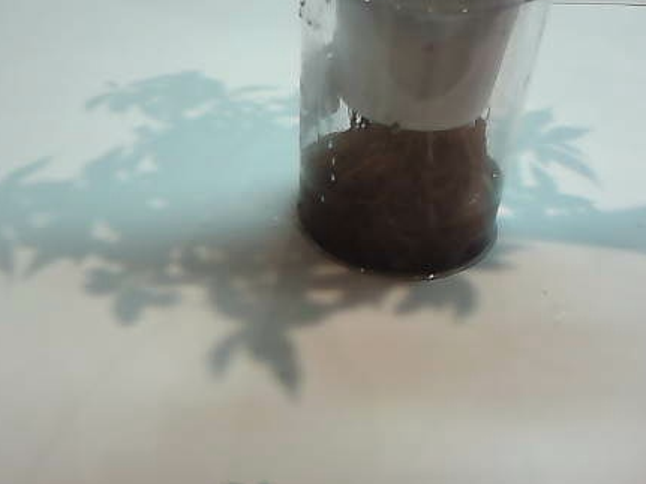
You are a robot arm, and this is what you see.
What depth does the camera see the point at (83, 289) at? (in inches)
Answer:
11.9 in
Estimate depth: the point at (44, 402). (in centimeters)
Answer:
25.3 cm
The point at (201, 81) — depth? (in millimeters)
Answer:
468 mm
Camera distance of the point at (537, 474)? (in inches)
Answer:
9.4 in
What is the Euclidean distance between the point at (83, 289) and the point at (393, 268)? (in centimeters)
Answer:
14.0 cm
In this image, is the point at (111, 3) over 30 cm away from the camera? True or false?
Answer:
true
